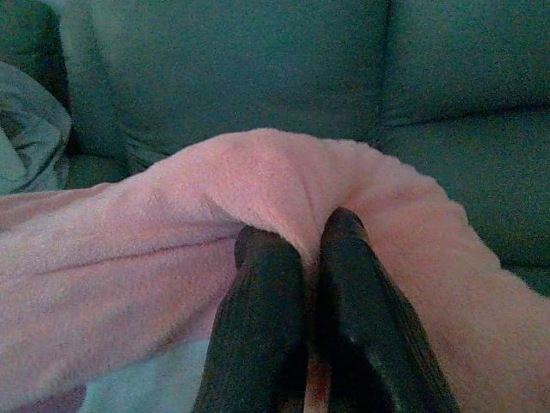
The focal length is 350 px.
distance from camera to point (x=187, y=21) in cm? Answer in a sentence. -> In camera coordinates, point (x=187, y=21) has a depth of 49.8 cm.
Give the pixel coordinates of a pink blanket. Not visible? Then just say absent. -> (x=284, y=181)
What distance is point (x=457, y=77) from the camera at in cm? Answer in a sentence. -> Looking through the camera, point (x=457, y=77) is about 47.8 cm away.
